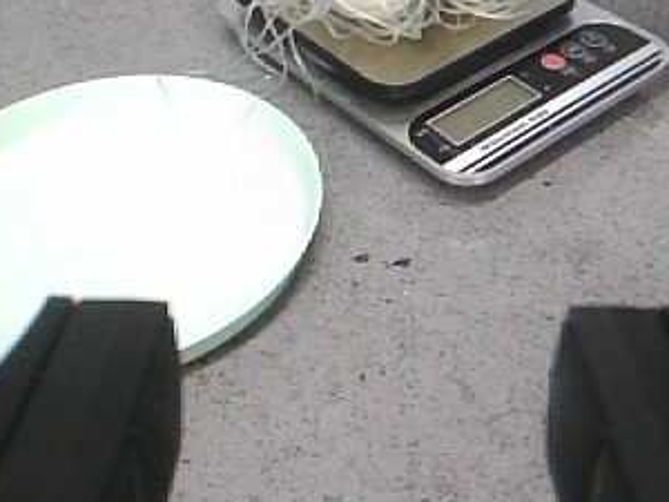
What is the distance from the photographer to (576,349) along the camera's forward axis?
0.11 metres

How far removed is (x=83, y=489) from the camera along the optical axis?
0.09 metres

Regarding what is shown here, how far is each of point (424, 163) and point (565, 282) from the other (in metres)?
0.08

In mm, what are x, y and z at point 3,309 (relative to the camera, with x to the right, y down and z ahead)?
(-130, 22, 443)

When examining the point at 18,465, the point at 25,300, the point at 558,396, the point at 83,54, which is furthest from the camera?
the point at 83,54

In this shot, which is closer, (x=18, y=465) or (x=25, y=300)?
(x=18, y=465)

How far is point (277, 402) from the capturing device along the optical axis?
1.350ft

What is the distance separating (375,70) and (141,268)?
0.453 ft

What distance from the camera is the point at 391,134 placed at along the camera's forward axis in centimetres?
48.4

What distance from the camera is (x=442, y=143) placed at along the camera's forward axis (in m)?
0.48

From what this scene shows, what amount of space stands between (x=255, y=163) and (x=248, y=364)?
10.8 centimetres

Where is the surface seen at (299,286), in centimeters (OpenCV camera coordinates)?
(-1.4, 1.4, 45.0)

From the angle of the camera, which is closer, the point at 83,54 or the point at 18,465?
the point at 18,465

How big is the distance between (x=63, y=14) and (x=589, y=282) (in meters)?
0.34

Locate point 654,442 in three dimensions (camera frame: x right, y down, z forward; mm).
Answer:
(27, 16, 94)

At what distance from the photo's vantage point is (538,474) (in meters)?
0.38

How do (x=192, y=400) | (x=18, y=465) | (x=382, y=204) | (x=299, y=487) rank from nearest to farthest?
(x=18, y=465), (x=299, y=487), (x=192, y=400), (x=382, y=204)

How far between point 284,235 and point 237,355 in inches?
2.21

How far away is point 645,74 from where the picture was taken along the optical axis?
0.51 meters

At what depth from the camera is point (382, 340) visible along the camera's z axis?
1.404 feet

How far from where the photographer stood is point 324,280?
452 millimetres

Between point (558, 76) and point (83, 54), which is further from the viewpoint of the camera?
point (83, 54)

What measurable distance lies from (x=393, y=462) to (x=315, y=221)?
106 mm
